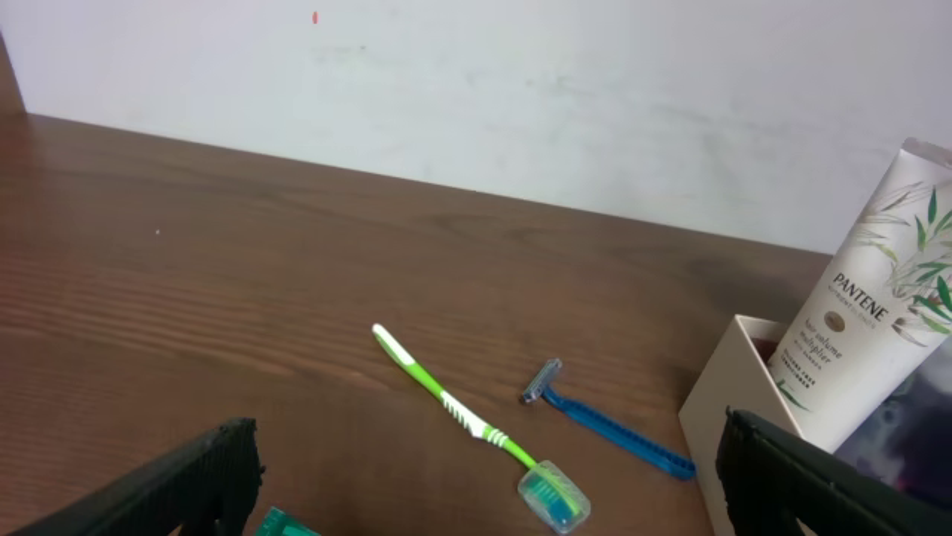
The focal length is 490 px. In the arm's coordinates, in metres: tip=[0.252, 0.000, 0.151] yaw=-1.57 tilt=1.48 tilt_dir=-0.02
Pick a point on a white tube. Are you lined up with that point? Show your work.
White tube: at (878, 289)
Where the gripper would land if lowered vertically: below the image
Gap right in the image ≈ 0.193 m
Gap up in the image ≈ 0.122 m
Image right, in the arm's axes = (cos(yaw), sin(yaw)) = (cos(-1.57), sin(-1.57)) = (0.001, -1.000)
Image up, in the arm's axes = (-sin(yaw), cos(yaw)) = (1.000, 0.001)
Move = gap right × image right + gap up × image up = 0.193 × (0.001, -1.000) + 0.122 × (1.000, 0.001) = (0.122, -0.193) m
New position = tip + move = (0.252, 0.000) + (0.122, -0.193) = (0.374, -0.193) m
Length of the move = √(0.122² + (-0.193)²) = 0.228 m
Lined up (within 0.02 m)? 0.228 ≥ 0.02, so no
